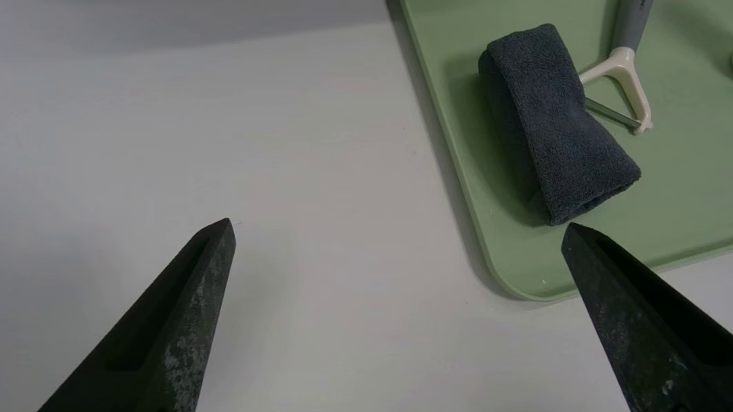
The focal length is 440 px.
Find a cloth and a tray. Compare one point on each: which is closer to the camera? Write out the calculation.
Cloth: pixel (556, 123), depth: about 26.7 cm
Tray: pixel (714, 207), depth: about 32.5 cm
Comparison: 26.7 < 32.5
Closer: cloth
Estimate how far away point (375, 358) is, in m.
0.262
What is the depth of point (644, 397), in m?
0.089
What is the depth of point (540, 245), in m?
0.296
